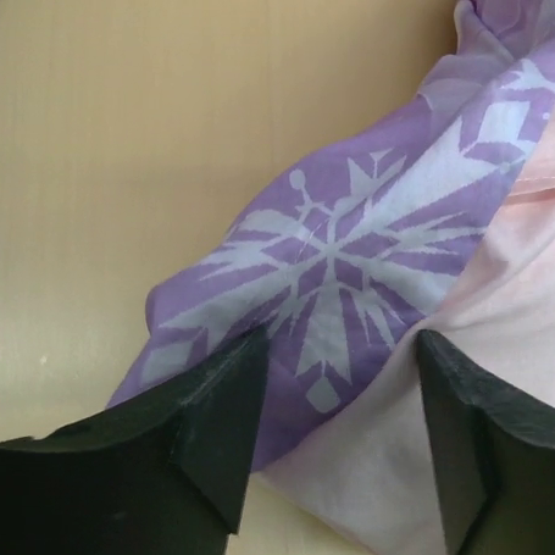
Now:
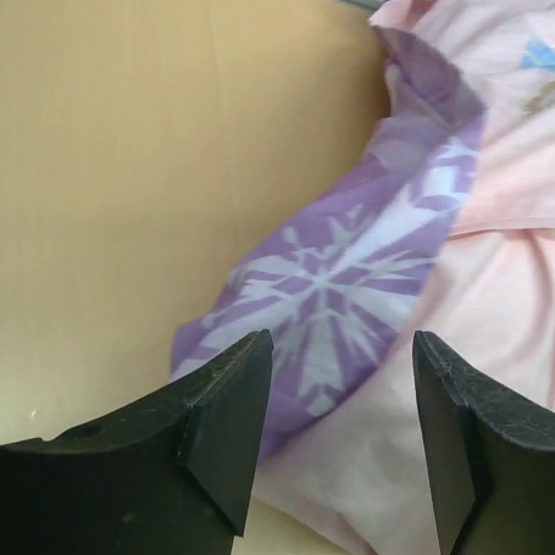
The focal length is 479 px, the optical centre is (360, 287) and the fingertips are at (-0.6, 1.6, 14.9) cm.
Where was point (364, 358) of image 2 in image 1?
[381, 342]
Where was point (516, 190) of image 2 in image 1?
out of view
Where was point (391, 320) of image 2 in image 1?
[420, 303]
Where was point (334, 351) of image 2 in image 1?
[344, 328]
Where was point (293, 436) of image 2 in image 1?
[302, 436]
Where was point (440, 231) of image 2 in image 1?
[497, 192]
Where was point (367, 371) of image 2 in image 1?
[384, 358]
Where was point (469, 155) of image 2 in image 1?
[544, 88]
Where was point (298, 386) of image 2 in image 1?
[297, 359]
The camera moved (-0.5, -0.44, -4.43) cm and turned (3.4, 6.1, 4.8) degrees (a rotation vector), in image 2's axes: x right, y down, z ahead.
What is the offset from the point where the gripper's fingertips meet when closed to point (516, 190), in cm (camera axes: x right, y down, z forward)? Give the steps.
Same point in image 1: out of view, so can't triangulate
Depth by eye ≈ 21.5 cm
Right of the camera = (x - centre x) × depth / focal length = (516 - 360) × 21.5 / 479 = 7.0 cm
Down from the camera = (y - centre y) × depth / focal length = (190 - 287) × 21.5 / 479 = -4.4 cm
Offset = (right, down, depth) - fingertips = (7.0, -4.4, 21.5) - (-0.6, 1.6, 14.9) = (7.6, -6.0, 6.6) cm
Between the fingers? no
